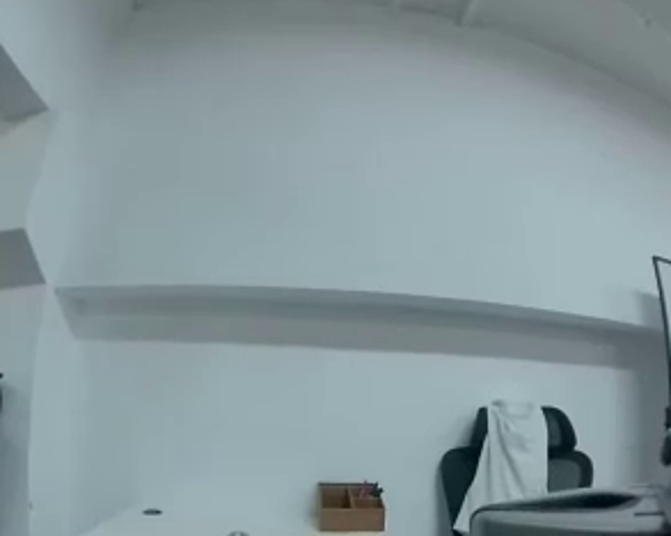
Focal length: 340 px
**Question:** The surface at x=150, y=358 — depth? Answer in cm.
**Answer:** 106.4

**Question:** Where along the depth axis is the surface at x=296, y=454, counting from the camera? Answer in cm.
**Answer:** 99.8

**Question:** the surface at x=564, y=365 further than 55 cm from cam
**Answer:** Yes.

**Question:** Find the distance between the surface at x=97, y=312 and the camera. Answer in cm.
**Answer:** 110.6

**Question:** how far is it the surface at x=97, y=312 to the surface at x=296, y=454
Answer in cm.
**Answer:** 90.4

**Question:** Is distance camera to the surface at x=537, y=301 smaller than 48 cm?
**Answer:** No.

